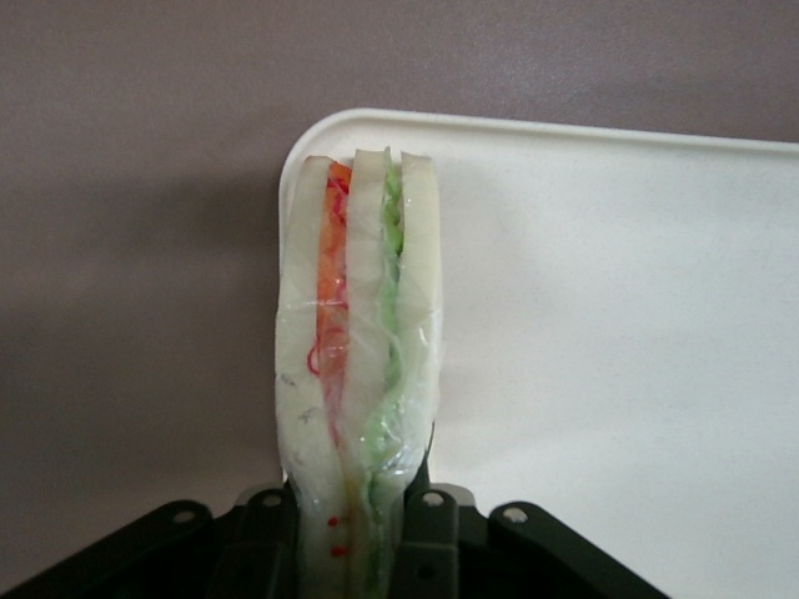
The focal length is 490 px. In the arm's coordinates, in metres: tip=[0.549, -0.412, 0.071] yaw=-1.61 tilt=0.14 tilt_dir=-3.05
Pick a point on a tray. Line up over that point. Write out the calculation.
Tray: pixel (619, 374)
Going straight down, the gripper lands at: (373, 373)
Offset right in the image ≈ 0.118 m
Offset up in the image ≈ -0.003 m
Image right, in the arm's axes = (cos(yaw), sin(yaw)) = (cos(-1.61), sin(-1.61)) = (-0.039, -0.999)
Image up, in the arm's axes = (-sin(yaw), cos(yaw)) = (0.999, -0.039)
Move = offset right × image right + offset up × image up = 0.118 × (-0.039, -0.999) + (-0.003) × (0.999, -0.039) = (-0.008, -0.118) m
Target = tip + move = (0.549, -0.412) + (-0.008, -0.118) = (0.541, -0.530) m
Distance to move = √((-0.008)² + (-0.118)²) = 0.118 m
Lined up before moving (within 0.02 m)? 0.118 ≥ 0.02, so no
